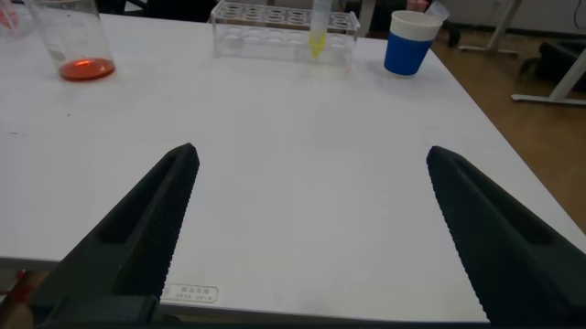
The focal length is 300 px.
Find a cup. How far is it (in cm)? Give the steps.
Location: (416, 26)
Endpoints: (388, 40), (429, 47)
Apparent span = √((429 - 388)² + (47 - 40)²) = 42 px
Actual span ≈ 6.3 cm
Distance from the camera = focal length · actual span / apparent span = 300 · 6.3 / 42 = 45.0 cm
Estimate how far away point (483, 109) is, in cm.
193.8
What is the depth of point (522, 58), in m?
2.67
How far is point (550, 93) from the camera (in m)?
2.19
